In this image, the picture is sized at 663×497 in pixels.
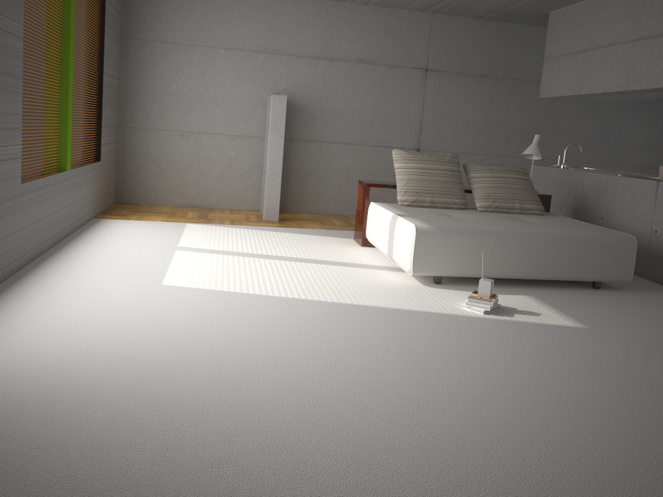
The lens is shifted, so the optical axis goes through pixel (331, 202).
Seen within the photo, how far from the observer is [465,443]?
237 cm

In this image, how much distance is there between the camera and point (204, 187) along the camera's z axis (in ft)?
27.5

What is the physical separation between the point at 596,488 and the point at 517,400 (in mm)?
704

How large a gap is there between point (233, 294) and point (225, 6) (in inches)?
207

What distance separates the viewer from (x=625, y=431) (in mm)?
2584

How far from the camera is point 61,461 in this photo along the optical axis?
6.65ft

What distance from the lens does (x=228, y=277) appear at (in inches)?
184

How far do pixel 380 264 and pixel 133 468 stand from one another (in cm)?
378

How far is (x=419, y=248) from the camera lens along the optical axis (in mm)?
4831

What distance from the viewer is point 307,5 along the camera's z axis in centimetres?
829

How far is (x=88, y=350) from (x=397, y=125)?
6.50m

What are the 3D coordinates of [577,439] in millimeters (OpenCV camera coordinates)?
(1064, 1027, 2479)

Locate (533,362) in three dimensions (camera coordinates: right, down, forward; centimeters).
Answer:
(117, 93, 333)

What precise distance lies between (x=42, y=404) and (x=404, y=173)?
446 cm

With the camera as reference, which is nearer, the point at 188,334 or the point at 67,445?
the point at 67,445

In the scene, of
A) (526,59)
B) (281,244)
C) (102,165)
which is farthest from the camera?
(526,59)

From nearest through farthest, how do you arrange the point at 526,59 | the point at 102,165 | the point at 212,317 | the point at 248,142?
1. the point at 212,317
2. the point at 102,165
3. the point at 248,142
4. the point at 526,59

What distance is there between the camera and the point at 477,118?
29.5 ft

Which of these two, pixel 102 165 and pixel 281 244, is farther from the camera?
pixel 102 165

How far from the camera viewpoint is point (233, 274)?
478 cm

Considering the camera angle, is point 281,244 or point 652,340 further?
point 281,244

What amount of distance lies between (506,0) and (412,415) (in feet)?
21.0

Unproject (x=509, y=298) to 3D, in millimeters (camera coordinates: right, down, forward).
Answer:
(1462, 789, 4707)
